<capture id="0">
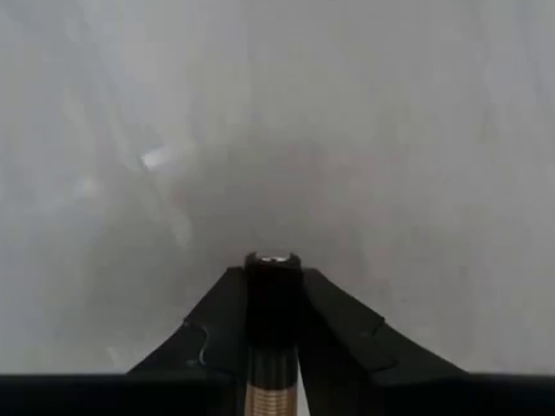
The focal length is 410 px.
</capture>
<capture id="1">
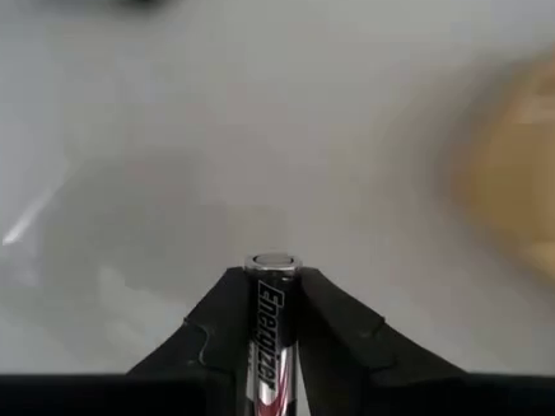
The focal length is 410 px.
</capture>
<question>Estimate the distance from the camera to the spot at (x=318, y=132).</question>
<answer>17.8 cm</answer>
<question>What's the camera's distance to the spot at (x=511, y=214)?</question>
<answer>16.7 cm</answer>
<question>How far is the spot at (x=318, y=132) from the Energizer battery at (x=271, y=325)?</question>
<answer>10.6 cm</answer>
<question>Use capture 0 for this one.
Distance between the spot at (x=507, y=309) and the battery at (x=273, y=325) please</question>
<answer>7.0 cm</answer>
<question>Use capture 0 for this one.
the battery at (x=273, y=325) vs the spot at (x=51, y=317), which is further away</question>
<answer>the spot at (x=51, y=317)</answer>
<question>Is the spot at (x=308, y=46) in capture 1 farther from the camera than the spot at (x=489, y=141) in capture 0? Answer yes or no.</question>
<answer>yes</answer>
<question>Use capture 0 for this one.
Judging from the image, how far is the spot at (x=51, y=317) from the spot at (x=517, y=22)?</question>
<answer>15.5 cm</answer>
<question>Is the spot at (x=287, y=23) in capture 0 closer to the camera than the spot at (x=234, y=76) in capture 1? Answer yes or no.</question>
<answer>yes</answer>
